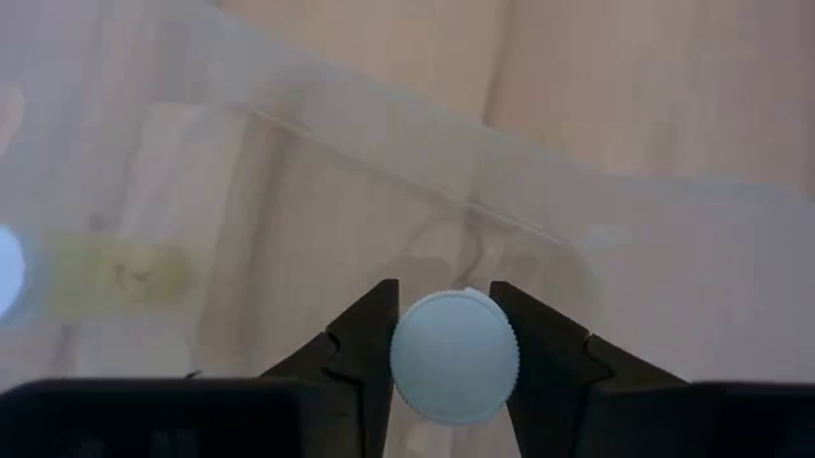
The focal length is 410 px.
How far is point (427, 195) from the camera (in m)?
0.162
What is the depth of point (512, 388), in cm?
8.1
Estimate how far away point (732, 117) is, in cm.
16.4
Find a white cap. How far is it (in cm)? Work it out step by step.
Position in the image: (453, 345)
Opposite edges: (448, 292), (461, 424)
Apparent span = sqrt((461 - 448)^2 + (424 - 292)^2) = 133 px
True span: about 2.6 cm
Distance = focal length * true span / apparent span = 410 * 2.6 / 133 = 8.0 cm
